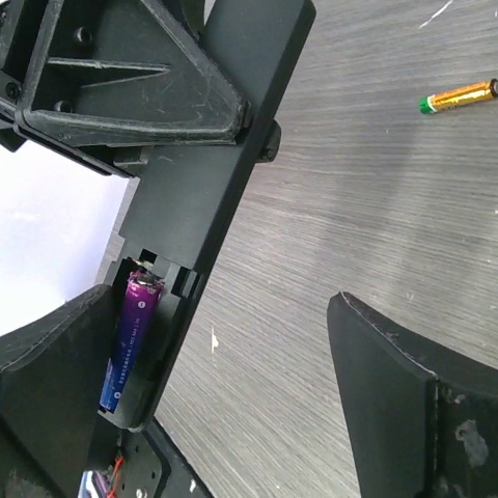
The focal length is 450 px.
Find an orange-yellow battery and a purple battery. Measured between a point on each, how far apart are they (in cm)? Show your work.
Orange-yellow battery: pixel (485, 90), depth ≈ 24.0 cm
Purple battery: pixel (143, 285), depth ≈ 13.4 cm
Difference in the image plane ≈ 19.0 cm
Depth difference = 24.0 - 13.4 = 10.6 cm
Total distance = √(difference in the image plane² + depth difference²) = √(19.0² + 10.6²) = 21.8 cm
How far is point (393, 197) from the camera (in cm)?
28.0
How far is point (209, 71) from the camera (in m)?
0.137
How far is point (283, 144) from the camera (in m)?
0.384
